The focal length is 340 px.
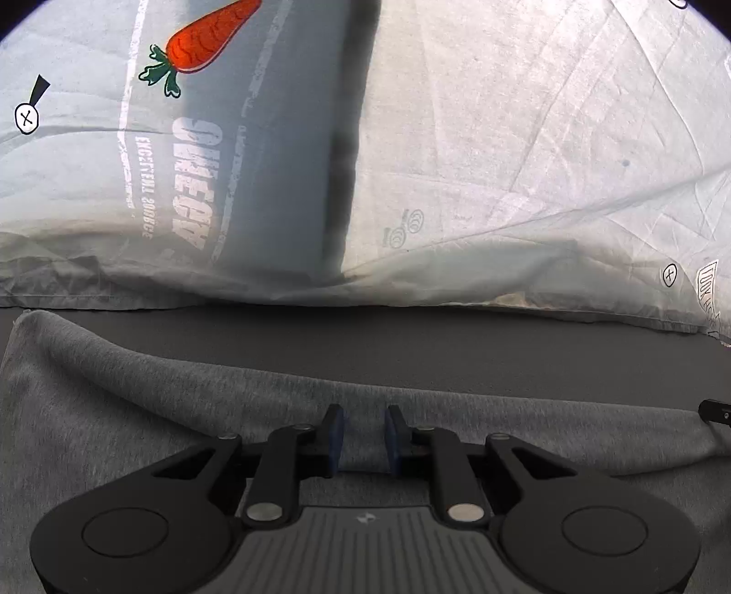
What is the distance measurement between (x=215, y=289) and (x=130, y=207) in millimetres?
94

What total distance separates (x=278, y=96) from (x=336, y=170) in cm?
5.3

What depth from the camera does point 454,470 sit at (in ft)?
0.249

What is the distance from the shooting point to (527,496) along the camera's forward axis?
60mm

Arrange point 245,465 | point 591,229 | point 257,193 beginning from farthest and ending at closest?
point 591,229 → point 257,193 → point 245,465

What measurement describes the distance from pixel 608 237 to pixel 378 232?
209mm

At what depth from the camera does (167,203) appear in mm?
187

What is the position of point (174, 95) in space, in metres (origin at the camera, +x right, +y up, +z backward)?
(-0.102, 0.125, -0.126)

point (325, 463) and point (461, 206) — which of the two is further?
point (461, 206)

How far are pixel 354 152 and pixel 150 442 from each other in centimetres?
18.3

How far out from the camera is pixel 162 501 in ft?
0.184

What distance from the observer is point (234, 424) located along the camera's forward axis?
0.136 m

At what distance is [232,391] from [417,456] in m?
0.090

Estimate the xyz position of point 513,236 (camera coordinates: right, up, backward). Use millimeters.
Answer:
(107, 67, -219)

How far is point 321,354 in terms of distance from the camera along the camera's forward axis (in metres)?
0.201

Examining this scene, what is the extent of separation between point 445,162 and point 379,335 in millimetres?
114

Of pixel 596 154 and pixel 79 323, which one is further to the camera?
pixel 79 323

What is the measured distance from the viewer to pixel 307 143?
6.15 inches

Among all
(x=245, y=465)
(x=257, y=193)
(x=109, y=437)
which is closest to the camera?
(x=245, y=465)

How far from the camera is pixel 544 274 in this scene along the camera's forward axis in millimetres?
242

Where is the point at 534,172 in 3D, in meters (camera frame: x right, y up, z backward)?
(0.104, 0.097, -0.172)

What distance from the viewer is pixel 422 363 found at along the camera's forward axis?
0.208m
